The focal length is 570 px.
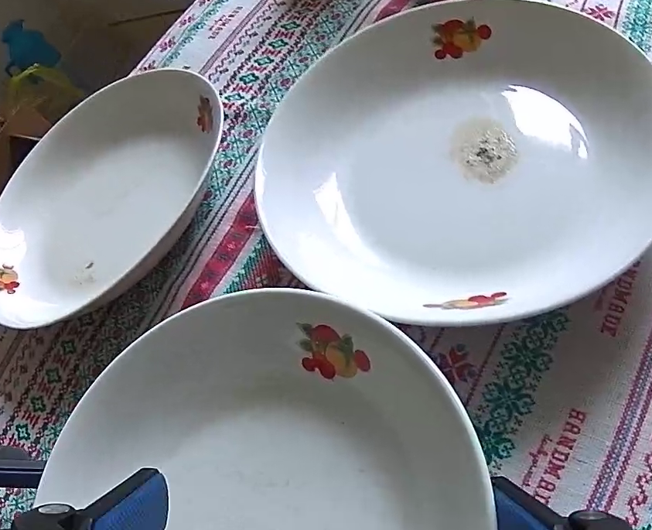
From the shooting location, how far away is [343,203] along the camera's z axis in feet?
0.846

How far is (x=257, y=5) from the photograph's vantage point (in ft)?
1.328

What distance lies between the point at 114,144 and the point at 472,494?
0.322m

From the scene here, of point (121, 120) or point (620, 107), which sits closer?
point (620, 107)

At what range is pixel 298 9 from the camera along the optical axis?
379 millimetres

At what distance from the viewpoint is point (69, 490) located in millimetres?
164

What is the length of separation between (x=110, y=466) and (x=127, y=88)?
10.20 inches

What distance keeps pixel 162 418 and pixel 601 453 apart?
0.475 ft

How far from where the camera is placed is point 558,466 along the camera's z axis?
0.563ft

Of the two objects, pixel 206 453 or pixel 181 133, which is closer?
pixel 206 453

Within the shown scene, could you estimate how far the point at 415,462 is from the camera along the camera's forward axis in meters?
0.139

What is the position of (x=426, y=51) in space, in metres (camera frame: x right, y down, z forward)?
(0.051, -0.110, 0.278)

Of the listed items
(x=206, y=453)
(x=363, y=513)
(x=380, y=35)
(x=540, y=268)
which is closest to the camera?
(x=363, y=513)

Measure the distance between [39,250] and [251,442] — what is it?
240 mm

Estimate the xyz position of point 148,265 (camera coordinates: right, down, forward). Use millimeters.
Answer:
(-83, -1, 263)

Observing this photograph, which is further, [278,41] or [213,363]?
[278,41]

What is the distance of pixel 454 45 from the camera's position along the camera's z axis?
274mm

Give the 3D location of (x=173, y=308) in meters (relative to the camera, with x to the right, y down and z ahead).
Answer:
(-0.073, 0.020, 0.271)

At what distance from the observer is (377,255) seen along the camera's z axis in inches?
9.37

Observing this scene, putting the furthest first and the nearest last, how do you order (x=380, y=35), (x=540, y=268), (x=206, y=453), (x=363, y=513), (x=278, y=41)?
(x=278, y=41) → (x=380, y=35) → (x=540, y=268) → (x=206, y=453) → (x=363, y=513)

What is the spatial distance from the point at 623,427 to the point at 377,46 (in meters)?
0.210

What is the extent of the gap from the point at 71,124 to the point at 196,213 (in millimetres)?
136

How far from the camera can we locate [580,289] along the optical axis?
0.560ft
